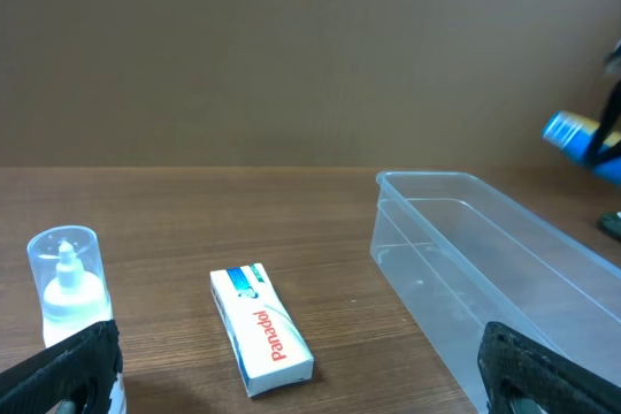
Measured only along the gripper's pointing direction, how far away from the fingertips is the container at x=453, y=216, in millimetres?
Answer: The remaining forward travel before the fingers are even with the container at x=453, y=216 is 329 mm.
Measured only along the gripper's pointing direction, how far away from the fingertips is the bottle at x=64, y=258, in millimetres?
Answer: The remaining forward travel before the fingers are even with the bottle at x=64, y=258 is 83 mm.
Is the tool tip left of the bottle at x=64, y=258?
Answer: no
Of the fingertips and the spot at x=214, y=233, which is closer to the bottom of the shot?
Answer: The fingertips are nearer the bottom of the shot than the spot at x=214, y=233.
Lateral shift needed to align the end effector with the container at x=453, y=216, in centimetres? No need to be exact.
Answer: Measured sideways from the fingers, the position of the container at x=453, y=216 is 18 cm to the right.
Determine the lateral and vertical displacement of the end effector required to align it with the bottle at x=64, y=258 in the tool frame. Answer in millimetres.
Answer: The in-plane displacement from the gripper axis to the bottle at x=64, y=258 amounts to 117 mm to the left and 31 mm down.
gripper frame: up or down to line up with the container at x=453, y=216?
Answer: To aim directly at the container at x=453, y=216, the end effector must shift, in its own frame, down.
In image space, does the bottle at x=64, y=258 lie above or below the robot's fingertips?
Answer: The bottle at x=64, y=258 appears above the robot's fingertips in the photo.
